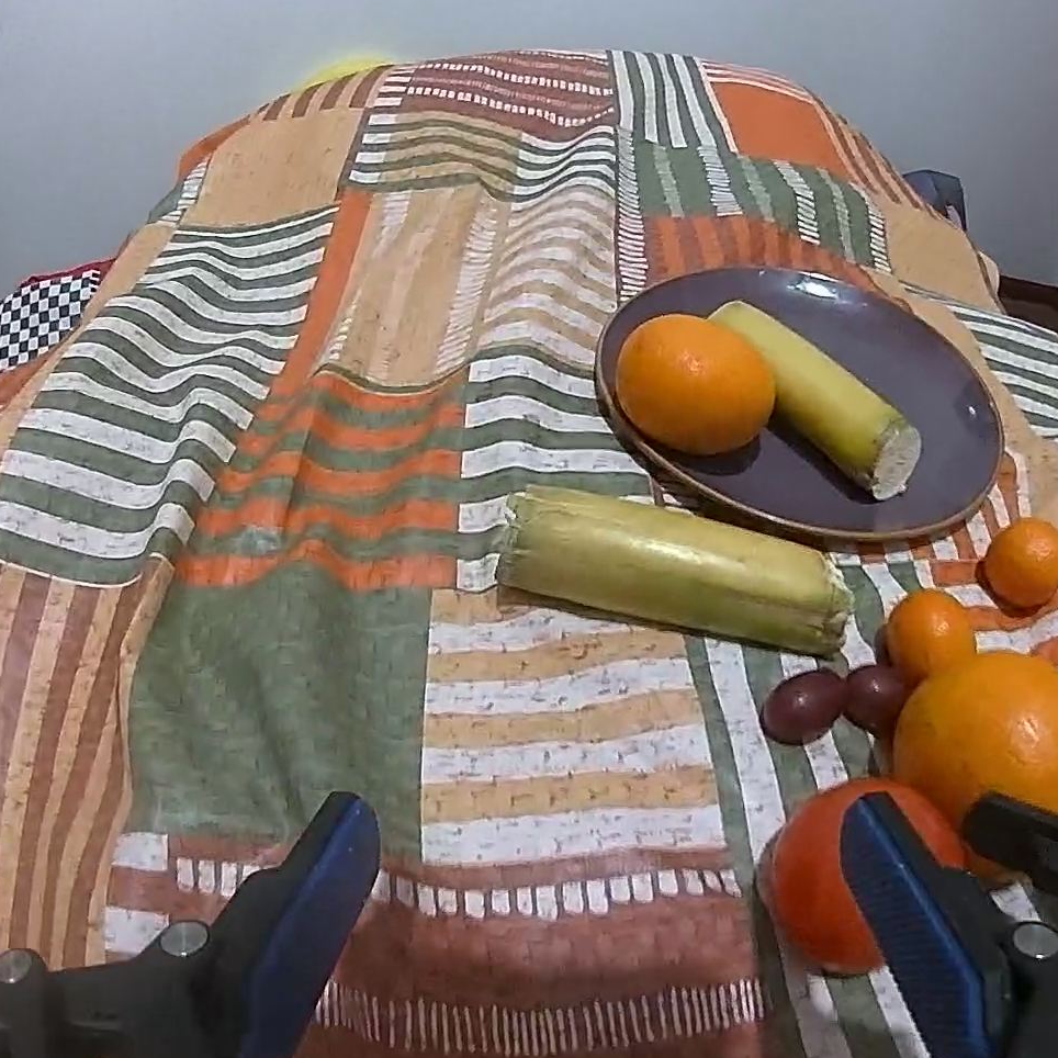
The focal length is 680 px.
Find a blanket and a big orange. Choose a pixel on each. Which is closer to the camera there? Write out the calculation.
Blanket: pixel (186, 583), depth ≈ 20.7 cm
Big orange: pixel (693, 385), depth ≈ 23.5 cm
Comparison: 20.7 < 23.5
Answer: blanket
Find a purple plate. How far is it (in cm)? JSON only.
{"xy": [777, 479], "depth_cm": 26.9}
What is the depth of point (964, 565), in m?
0.250
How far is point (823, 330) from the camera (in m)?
0.319
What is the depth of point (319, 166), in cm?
35.6
